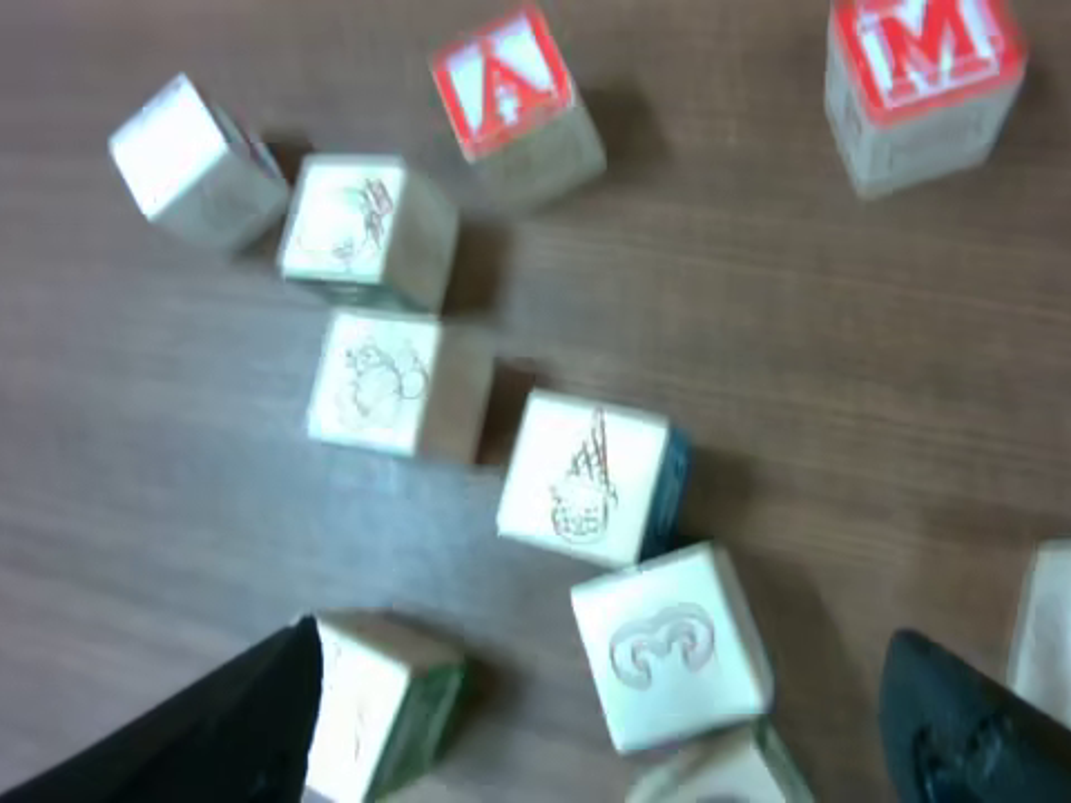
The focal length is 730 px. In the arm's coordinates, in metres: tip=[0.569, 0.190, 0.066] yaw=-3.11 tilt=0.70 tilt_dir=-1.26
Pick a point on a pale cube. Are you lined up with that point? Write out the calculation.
Pale cube: at (683, 679)
Where the gripper would land, going straight down: (654, 639)
Offset right in the picture ≈ 0.005 m
Offset up in the picture ≈ -0.007 m
Picture right, in the arm's axes = (cos(yaw), sin(yaw)) = (cos(-3.11), sin(-3.11)) = (-1.000, -0.032)
Picture up, in the arm's axes = (-sin(yaw), cos(yaw)) = (0.032, -1.000)
Move = offset right × picture right + offset up × picture up = 0.005 × (-1.000, -0.032) + (-0.007) × (0.032, -1.000) = (-0.005, 0.007) m
New position = tip + move = (0.569, 0.190) + (-0.005, 0.007) = (0.564, 0.197) m
Length of the move = √((-0.005)² + 0.007²) = 0.009 m
Lined up (within 0.02 m)? 0.009 < 0.02, so yes
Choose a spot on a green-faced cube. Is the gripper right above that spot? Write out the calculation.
Green-faced cube: at (396, 672)
Where the gripper would land, going straight down: (654, 639)
Offset right in the picture ≈ -0.053 m
Offset up in the picture ≈ -0.007 m
Picture right, in the arm's axes = (cos(yaw), sin(yaw)) = (cos(-3.11), sin(-3.11)) = (-1.000, -0.032)
Picture up, in the arm's axes = (-sin(yaw), cos(yaw)) = (0.032, -1.000)
Move = offset right × picture right + offset up × picture up = -0.053 × (-1.000, -0.032) + (-0.007) × (0.032, -1.000) = (0.053, 0.009) m
New position = tip + move = (0.569, 0.190) + (0.053, 0.009) = (0.622, 0.199) m
Length of the move = √(0.053² + 0.009²) = 0.054 m
Lined up (within 0.02 m)? 0.054 ≥ 0.02, so no
